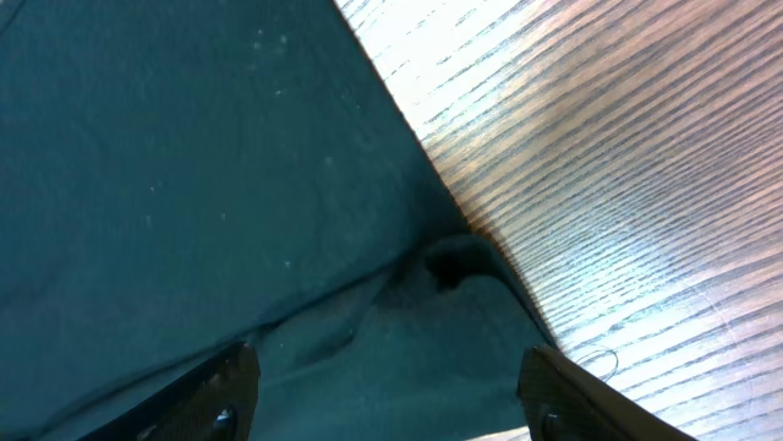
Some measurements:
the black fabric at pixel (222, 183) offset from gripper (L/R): left: 9.0 centimeters
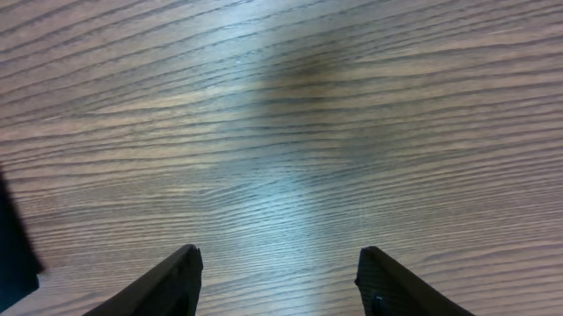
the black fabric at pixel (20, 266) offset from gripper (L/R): left: 22.2 centimeters
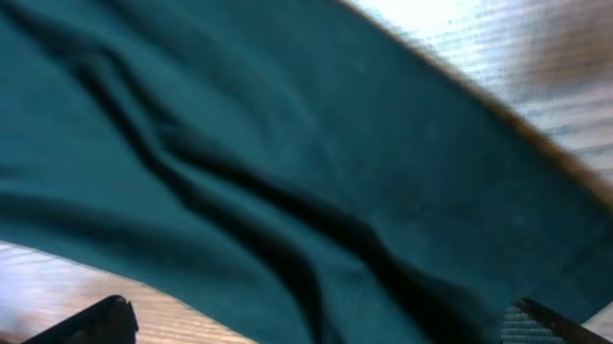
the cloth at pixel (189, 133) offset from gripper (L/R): left: 6.1 centimeters
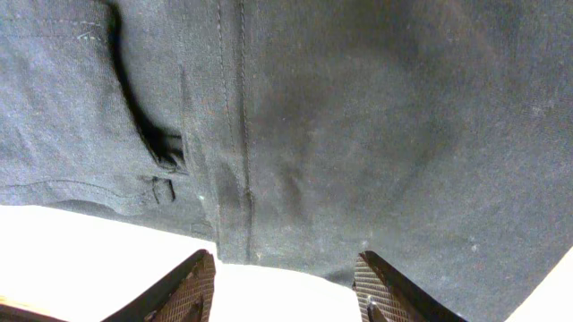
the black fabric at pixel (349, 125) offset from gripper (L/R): right: 3.1 centimeters
